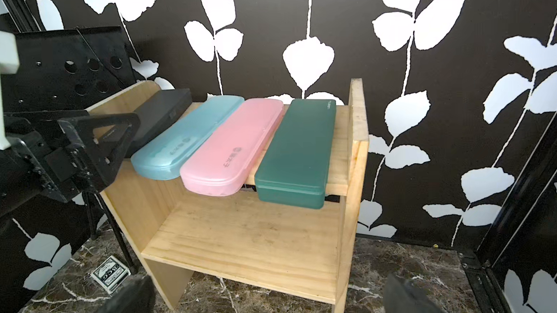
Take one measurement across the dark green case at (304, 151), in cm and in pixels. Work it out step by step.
Real size: about 6.8 cm
Edges: (269, 146), (330, 155)
Size in pixels = sqrt((330 - 269)^2 + (155 - 146)^2) = 62 px
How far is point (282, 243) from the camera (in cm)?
45.7
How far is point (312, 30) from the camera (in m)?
0.48
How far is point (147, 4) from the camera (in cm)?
53.9
